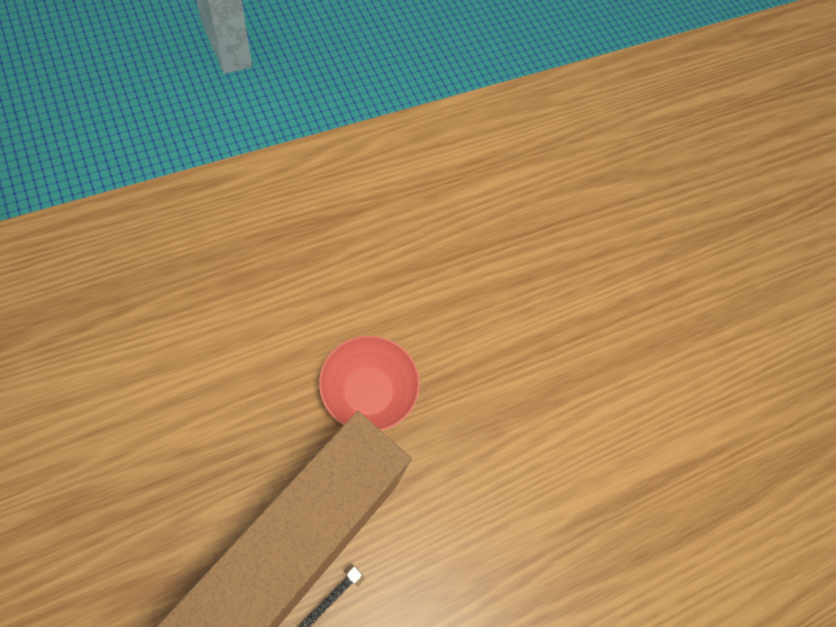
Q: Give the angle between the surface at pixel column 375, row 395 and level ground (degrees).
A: 0
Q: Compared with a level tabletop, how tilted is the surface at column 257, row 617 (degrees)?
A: 0
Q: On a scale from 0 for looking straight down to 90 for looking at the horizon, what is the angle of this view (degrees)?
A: 25
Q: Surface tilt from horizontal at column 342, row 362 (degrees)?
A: 50
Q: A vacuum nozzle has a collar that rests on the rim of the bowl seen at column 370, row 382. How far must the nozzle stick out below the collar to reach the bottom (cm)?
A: 3
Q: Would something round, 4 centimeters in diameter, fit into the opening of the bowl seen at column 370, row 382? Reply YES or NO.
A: YES
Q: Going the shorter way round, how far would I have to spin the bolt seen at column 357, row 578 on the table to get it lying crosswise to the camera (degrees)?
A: 45
